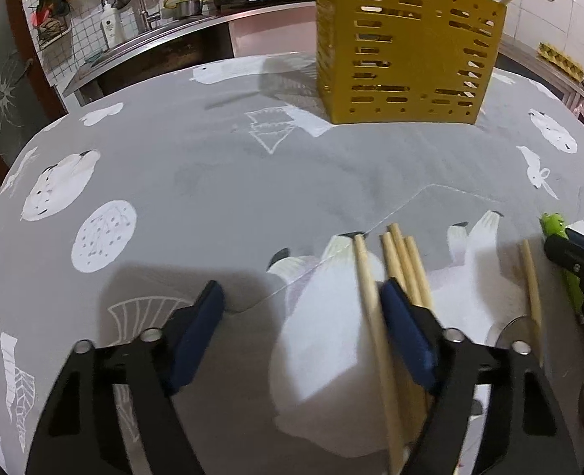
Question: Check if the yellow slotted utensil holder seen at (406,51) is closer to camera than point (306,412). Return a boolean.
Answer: false

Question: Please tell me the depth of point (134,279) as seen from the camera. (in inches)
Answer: ~5.0 inches

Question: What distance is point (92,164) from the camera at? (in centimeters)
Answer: ~19.0 centimeters

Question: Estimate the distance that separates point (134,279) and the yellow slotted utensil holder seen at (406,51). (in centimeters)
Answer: ~23.5 centimeters

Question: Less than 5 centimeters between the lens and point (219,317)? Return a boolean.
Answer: false

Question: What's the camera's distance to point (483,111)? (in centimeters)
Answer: ~19.9 centimeters

